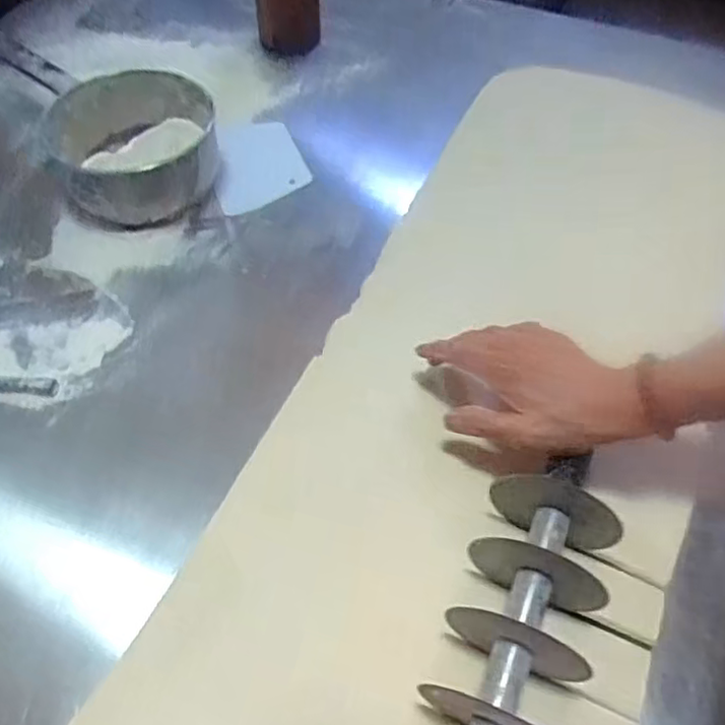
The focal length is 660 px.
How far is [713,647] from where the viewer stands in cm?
44.2

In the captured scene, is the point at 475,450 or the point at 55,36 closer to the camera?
the point at 475,450

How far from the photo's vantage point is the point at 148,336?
59.2 cm

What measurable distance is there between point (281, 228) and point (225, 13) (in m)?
0.502

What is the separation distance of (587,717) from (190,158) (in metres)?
0.564

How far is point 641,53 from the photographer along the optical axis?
2.857 feet

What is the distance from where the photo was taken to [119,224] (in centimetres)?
64.9

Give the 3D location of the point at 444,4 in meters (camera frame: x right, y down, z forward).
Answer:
(0.114, -0.499, 0.915)

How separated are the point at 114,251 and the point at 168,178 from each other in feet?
0.295

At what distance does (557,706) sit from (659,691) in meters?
0.083

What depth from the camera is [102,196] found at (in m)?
0.621

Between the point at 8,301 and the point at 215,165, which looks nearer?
the point at 8,301

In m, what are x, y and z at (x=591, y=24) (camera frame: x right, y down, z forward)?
(0.305, -0.449, 0.873)

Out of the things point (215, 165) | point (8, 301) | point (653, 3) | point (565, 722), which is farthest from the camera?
point (653, 3)

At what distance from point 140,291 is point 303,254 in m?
0.158

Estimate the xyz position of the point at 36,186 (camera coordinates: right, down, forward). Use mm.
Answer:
(-345, -186, 694)

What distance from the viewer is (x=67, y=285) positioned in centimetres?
61.8

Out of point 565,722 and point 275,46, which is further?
point 275,46

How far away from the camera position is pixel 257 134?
742 millimetres

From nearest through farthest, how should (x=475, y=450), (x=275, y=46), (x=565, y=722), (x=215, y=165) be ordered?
(x=565, y=722) → (x=475, y=450) → (x=215, y=165) → (x=275, y=46)

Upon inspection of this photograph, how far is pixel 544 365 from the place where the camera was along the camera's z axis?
45.6cm

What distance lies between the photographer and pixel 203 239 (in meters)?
0.643

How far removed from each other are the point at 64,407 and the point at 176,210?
23.1 centimetres
